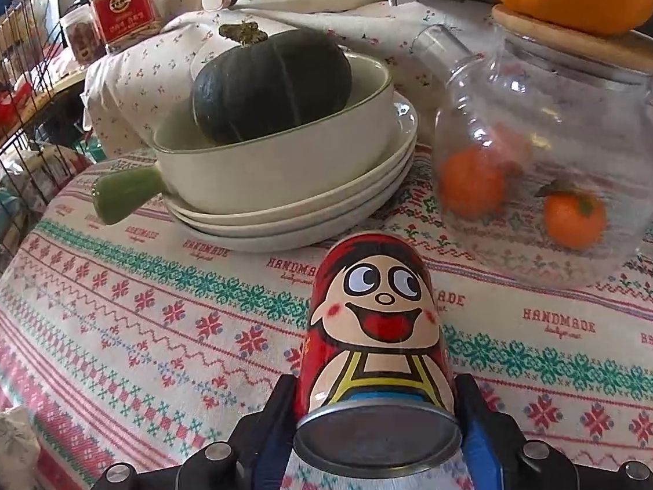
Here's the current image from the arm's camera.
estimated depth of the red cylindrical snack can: 3.4 inches.
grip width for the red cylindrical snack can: 1.7 inches.
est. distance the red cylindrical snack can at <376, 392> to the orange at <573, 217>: 6.1 inches.
